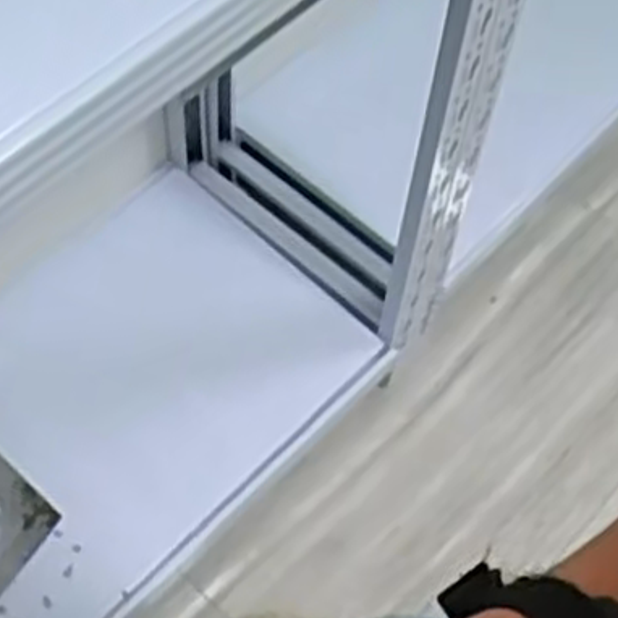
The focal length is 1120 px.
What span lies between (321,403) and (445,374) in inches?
7.87

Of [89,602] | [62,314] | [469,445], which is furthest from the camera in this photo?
[469,445]

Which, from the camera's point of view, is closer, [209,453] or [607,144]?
[209,453]

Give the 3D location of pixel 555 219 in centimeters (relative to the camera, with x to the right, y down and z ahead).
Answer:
(35.3, -13.0, 162.0)

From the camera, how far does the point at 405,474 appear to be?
143.4 centimetres

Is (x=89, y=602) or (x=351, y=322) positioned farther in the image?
(x=351, y=322)

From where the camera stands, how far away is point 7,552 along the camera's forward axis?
3.776 feet

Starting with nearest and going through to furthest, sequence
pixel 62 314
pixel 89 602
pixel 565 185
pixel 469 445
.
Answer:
pixel 89 602 < pixel 62 314 < pixel 469 445 < pixel 565 185

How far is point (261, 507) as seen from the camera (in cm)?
137.9

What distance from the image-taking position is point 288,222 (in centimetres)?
146.6

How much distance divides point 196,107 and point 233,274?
0.713ft

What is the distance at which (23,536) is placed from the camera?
1.15 meters

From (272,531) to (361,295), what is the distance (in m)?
0.31

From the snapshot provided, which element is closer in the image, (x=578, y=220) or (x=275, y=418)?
(x=275, y=418)

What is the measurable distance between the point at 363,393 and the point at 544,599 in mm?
1060

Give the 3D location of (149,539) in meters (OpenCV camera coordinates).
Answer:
(-0.185, 0.266, 1.315)

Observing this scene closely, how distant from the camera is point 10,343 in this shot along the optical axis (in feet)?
4.24

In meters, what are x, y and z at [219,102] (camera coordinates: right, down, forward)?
(-0.114, -0.262, 1.398)

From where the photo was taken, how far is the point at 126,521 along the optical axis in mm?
1311

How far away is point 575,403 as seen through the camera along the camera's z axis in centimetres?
151.3

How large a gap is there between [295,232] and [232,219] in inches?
3.33

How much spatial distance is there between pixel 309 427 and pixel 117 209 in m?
0.36

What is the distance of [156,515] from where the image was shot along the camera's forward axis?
52.12 inches
